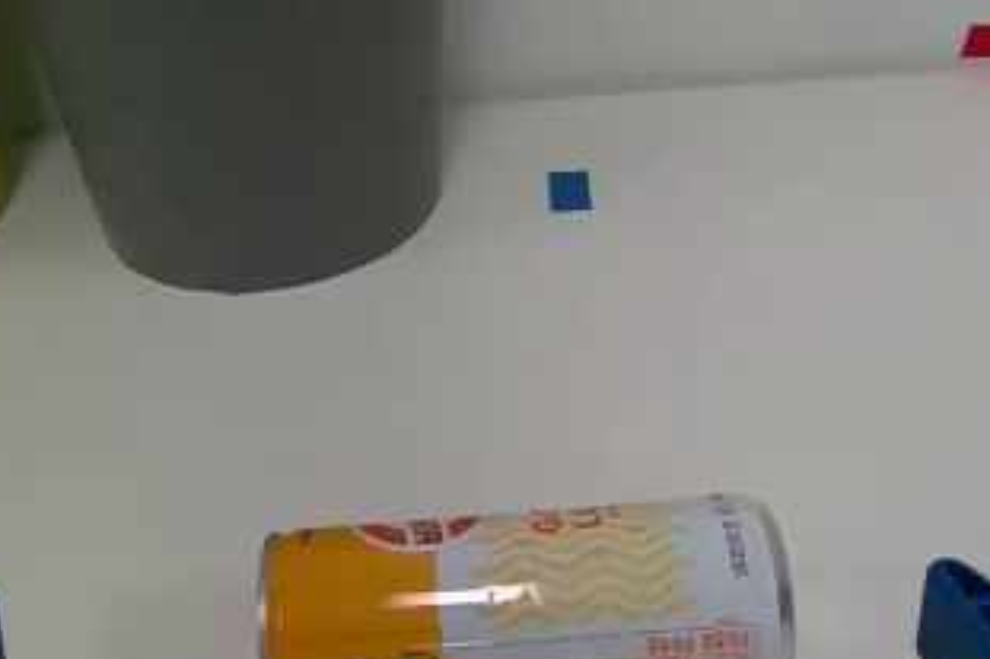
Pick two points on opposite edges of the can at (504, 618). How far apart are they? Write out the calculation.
Physical span ≈ 13.2 cm
Edge pixels: (262, 638), (792, 595)
Apparent span = √((792 - 262)² + (638 - 595)²) = 532 px
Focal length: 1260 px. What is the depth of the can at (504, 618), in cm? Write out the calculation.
Distance from the camera = focal length · physical span / apparent span = 1260 · 13.2 / 532 = 31.3 cm
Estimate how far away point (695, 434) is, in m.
0.43
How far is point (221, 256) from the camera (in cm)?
51.7
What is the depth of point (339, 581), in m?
0.32
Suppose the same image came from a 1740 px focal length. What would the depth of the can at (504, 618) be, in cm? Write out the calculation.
Distance from the camera = focal length · physical span / apparent span = 1740 · 13.2 / 532 = 43.2 cm
